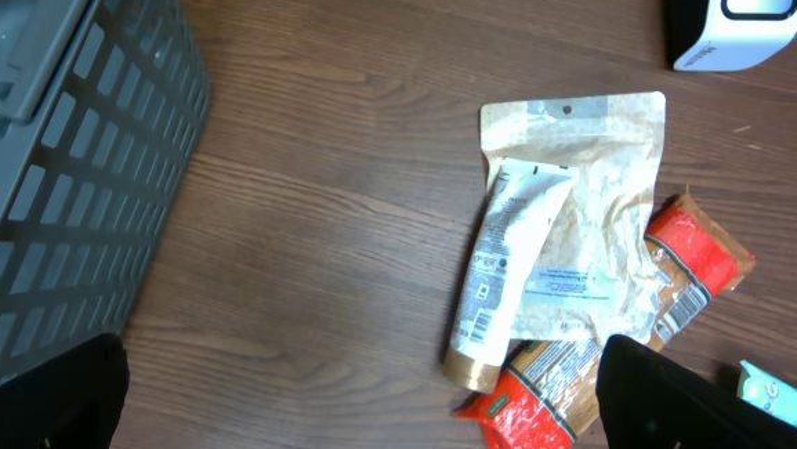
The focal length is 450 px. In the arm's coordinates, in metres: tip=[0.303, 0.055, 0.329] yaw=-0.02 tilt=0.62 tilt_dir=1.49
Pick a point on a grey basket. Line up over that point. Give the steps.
Grey basket: at (61, 75)
Where the gripper would land: (339, 293)
Gap right in the picture ≈ -0.119 m
Gap up in the picture ≈ 0.100 m
Picture right, in the arm's axes = (cos(yaw), sin(yaw)) = (cos(-0.02), sin(-0.02)) = (1.000, -0.020)
Picture up, in the arm's axes = (-sin(yaw), cos(yaw)) = (0.020, 1.000)
Move = gap right * picture right + gap up * picture up = -0.119 * (1.000, -0.020) + 0.100 * (0.020, 1.000) = (-0.117, 0.102) m
Goal = tip + move = (0.303, 0.055) + (-0.117, 0.102) = (0.186, 0.157) m
Distance to move = sqrt((-0.117)^2 + 0.102^2) = 0.155 m
Lined up before the move (within 0.02 m)? 0.155 >= 0.02, so no
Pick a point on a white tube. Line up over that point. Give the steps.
White tube: at (535, 184)
Where the gripper would land: (339, 293)
Gap right in the picture ≈ 0.177 m
Gap up in the picture ≈ 0.101 m
Picture right, in the arm's axes = (cos(yaw), sin(yaw)) = (cos(-0.02), sin(-0.02)) = (1.000, -0.020)
Picture up, in the arm's axes = (-sin(yaw), cos(yaw)) = (0.020, 1.000)
Move = gap right * picture right + gap up * picture up = 0.177 * (1.000, -0.020) + 0.101 * (0.020, 1.000) = (0.179, 0.097) m
Goal = tip + move = (0.303, 0.055) + (0.179, 0.097) = (0.482, 0.152) m
Distance to move = sqrt(0.179^2 + 0.097^2) = 0.204 m
Lined up before the move (within 0.02 m)? 0.204 >= 0.02, so no
